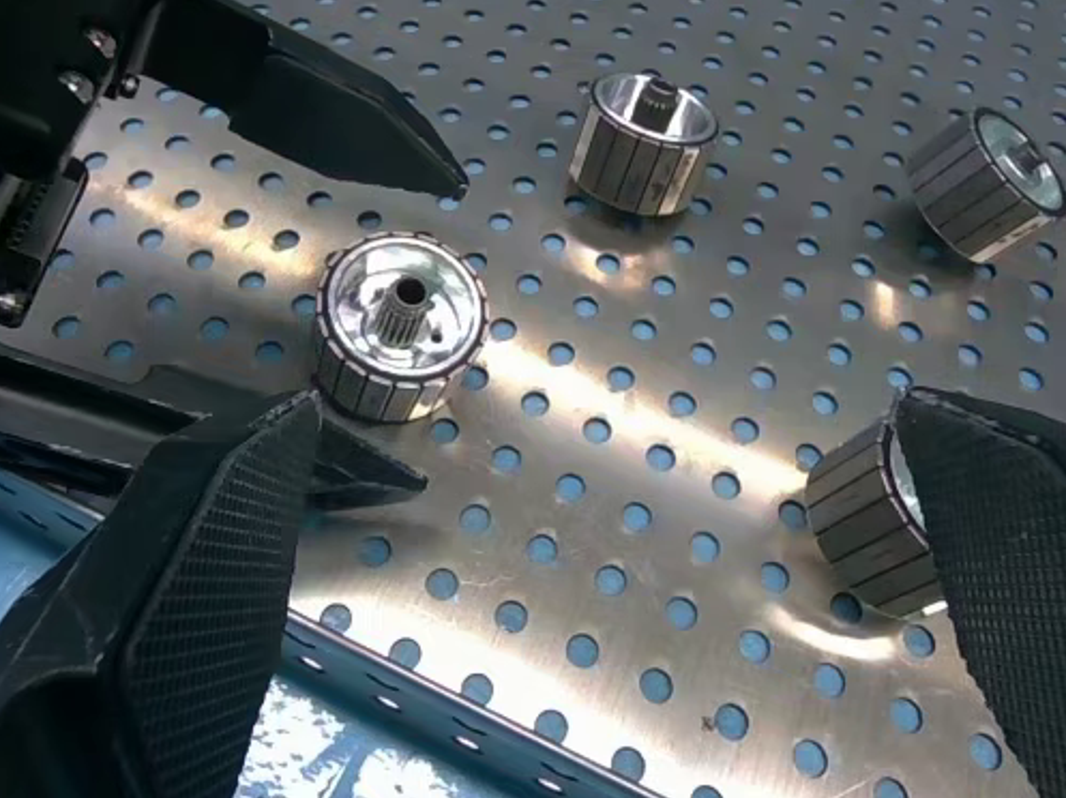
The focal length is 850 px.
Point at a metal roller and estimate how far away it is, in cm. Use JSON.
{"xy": [985, 187], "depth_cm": 24.3}
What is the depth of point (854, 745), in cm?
16.9
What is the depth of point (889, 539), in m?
0.176
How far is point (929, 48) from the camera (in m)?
0.308
